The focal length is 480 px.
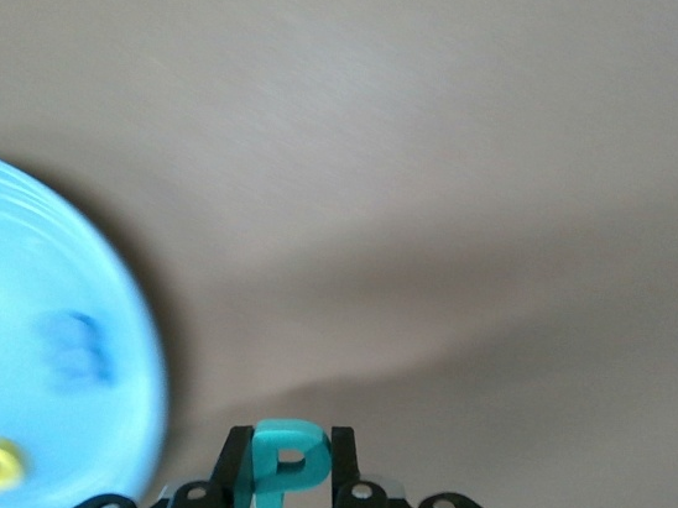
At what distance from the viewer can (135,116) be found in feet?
0.67

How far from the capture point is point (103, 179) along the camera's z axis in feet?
0.68

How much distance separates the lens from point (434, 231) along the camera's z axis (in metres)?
0.20

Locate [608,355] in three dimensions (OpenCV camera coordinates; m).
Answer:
(0.116, 0.044, 0.208)

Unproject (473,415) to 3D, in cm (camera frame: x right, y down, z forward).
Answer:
(6.0, 7.3, 21.4)

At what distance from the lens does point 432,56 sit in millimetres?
195

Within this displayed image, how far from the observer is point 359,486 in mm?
117

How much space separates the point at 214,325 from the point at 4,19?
15.8 cm

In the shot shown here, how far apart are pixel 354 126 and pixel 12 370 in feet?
0.63

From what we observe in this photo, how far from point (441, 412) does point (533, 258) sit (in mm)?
79

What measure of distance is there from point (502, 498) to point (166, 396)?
16.4 centimetres

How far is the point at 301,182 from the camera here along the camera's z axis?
204mm

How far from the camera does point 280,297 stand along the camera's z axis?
21.1 cm

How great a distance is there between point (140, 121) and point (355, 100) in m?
0.09

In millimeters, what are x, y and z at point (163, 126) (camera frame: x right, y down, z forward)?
(-75, -54, 203)

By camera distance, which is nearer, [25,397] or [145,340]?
[145,340]

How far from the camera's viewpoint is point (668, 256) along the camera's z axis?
20.1 cm

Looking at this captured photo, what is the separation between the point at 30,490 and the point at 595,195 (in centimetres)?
28.9

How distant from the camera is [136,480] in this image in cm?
21.1
